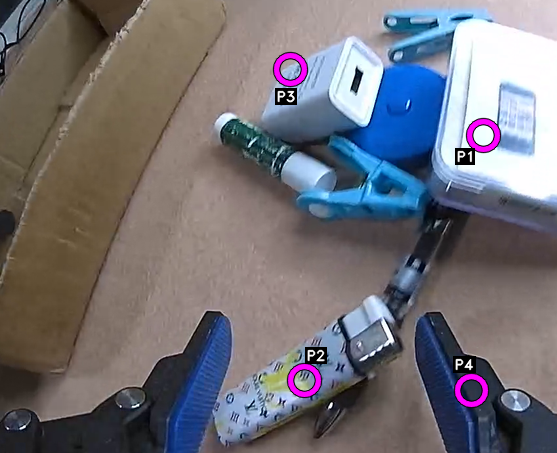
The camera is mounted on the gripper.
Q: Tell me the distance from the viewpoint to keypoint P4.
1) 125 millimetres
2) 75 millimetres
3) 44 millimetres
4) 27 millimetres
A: 2) 75 millimetres
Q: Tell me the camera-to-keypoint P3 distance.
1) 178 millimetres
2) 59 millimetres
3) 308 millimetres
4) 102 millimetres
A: 1) 178 millimetres
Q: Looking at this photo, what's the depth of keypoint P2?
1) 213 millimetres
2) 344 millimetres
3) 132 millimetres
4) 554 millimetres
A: 3) 132 millimetres
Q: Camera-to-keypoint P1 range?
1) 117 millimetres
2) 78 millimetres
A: 1) 117 millimetres
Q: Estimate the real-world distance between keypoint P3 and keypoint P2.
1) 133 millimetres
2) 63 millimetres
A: 1) 133 millimetres
